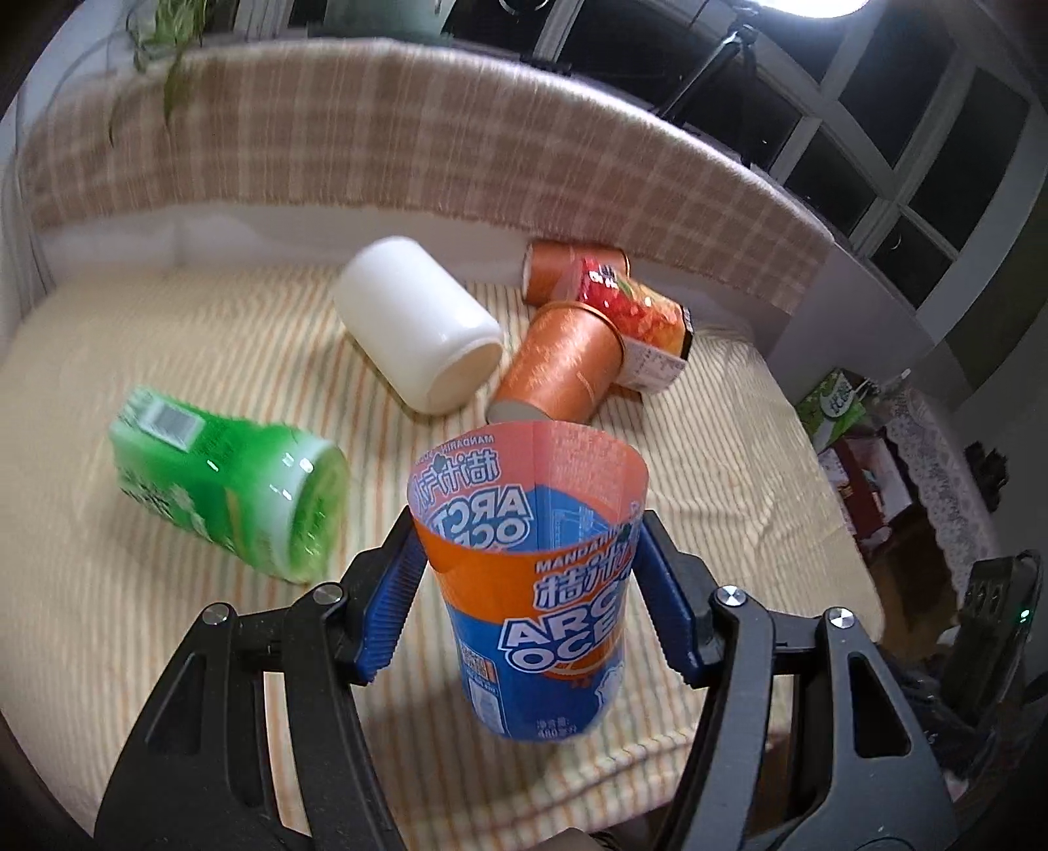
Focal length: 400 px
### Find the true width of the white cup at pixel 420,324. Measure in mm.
69

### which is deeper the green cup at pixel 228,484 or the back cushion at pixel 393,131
back cushion

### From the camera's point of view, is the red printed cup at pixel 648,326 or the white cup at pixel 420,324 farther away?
red printed cup

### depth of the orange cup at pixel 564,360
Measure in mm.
230

